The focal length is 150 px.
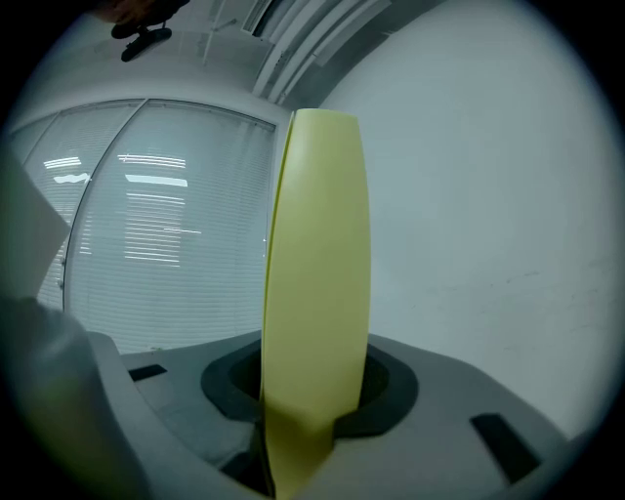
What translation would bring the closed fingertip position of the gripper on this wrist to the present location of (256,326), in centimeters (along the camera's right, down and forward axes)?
(-27.9, 32.7, 56.2)

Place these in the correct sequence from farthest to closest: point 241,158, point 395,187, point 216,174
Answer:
point 241,158 → point 216,174 → point 395,187

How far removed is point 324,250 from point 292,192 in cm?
3.1

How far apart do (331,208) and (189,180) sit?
0.977 metres

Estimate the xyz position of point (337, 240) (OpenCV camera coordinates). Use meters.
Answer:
(0.011, -0.005, 0.066)

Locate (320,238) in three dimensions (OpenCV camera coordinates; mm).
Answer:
(3, -6, 66)

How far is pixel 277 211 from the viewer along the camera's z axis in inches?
2.58

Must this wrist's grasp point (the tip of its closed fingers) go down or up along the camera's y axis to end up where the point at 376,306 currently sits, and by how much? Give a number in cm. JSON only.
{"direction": "down", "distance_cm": 15.5}

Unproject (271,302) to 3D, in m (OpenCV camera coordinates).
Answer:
(-0.018, 0.022, 0.061)

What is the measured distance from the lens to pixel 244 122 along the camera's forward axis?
0.874 metres

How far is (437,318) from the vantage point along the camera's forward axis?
12.96 inches

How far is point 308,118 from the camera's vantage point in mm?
75

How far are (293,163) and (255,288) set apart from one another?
0.740 meters

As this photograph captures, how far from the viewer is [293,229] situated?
65 mm

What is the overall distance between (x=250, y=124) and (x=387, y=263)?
135.1 cm

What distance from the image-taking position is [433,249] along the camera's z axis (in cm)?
36.9

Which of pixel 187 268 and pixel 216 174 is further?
pixel 216 174

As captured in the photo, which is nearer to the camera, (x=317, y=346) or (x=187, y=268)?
(x=317, y=346)

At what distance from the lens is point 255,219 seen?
0.788m

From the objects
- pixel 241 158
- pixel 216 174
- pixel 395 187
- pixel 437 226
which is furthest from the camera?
pixel 241 158

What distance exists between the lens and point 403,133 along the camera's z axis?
17.33 inches

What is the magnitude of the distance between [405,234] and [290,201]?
19.69 inches

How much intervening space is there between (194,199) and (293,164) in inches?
34.62

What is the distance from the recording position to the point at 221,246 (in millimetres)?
679

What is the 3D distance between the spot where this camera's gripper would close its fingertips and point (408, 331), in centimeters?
47.7

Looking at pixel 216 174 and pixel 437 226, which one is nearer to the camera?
pixel 437 226

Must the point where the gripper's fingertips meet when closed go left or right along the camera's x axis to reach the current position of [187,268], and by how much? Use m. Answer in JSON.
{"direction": "left", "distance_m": 0.597}
